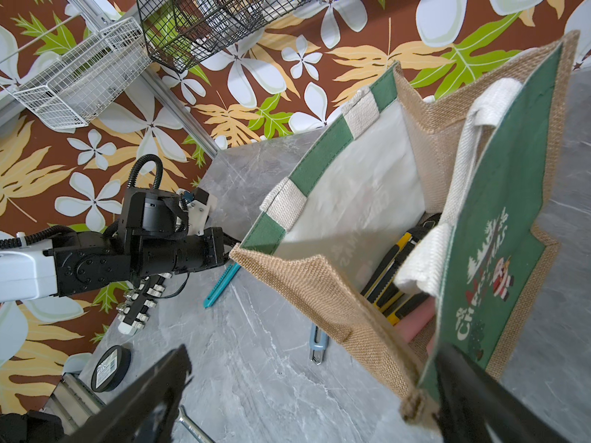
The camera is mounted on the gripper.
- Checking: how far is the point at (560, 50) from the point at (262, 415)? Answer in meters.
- roughly 0.473 m
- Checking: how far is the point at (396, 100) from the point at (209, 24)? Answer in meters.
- roughly 0.532 m
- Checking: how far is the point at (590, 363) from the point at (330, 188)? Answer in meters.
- roughly 0.300 m
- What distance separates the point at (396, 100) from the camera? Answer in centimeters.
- roughly 26.8 cm
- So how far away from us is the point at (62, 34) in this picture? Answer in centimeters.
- roughly 61.6 cm
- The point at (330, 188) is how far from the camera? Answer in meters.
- roughly 0.271 m
